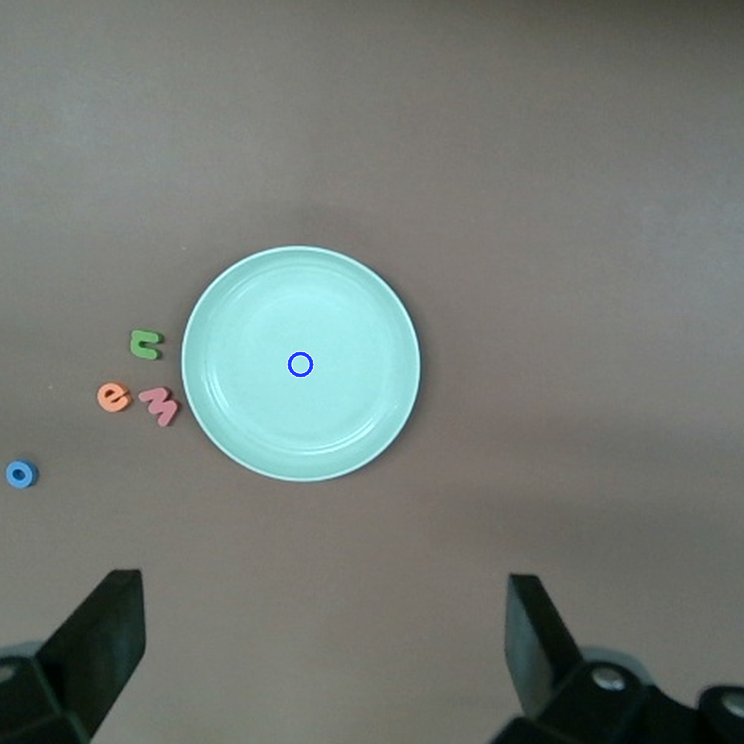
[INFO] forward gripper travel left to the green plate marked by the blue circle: 37 centimetres
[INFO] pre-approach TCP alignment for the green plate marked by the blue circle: 5 centimetres to the left and 2 centimetres up
